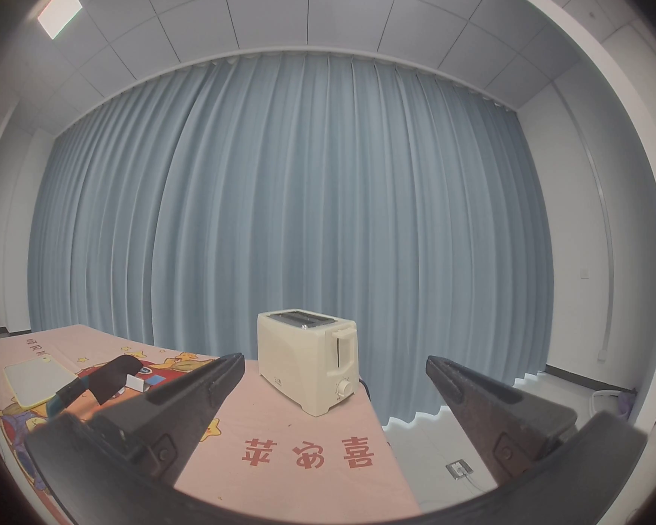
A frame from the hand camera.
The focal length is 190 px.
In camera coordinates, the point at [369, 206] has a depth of 108 centimeters.
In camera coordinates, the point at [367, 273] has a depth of 106 centimeters.
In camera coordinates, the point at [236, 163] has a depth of 104 centimeters.
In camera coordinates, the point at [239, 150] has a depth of 105 centimeters.
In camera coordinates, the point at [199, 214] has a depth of 102 centimeters.
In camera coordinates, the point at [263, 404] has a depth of 32 centimeters.
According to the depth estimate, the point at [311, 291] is 103 centimeters from the camera.
